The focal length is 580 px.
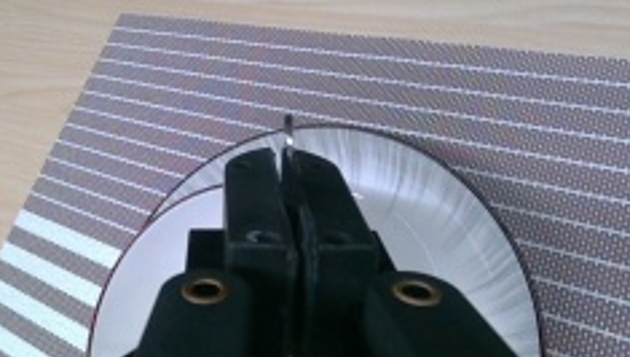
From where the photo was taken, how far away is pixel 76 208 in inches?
13.23

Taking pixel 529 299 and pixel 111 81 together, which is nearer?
pixel 529 299

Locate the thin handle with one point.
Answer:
(288, 135)

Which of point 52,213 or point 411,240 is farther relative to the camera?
point 52,213

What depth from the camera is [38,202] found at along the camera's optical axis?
1.142ft

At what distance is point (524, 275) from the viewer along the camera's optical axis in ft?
0.708

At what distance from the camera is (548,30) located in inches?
11.14

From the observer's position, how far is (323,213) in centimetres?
8.9

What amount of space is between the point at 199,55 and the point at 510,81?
0.175 meters

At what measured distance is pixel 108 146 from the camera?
1.136ft

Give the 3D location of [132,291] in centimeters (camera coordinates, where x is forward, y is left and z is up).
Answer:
(22.2, 7.2, -4.4)

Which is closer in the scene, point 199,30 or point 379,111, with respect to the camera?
point 379,111

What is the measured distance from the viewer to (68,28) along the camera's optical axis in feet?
1.326

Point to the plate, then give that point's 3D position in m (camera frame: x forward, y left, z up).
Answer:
(454, 234), at (0.245, -0.054, -0.022)

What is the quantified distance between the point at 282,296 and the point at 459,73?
23.0 cm

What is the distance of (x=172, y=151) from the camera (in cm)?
32.8

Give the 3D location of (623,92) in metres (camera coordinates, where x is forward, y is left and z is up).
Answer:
(0.263, -0.125, 0.036)

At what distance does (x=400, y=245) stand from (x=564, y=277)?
0.200ft

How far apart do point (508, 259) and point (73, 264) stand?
0.230m
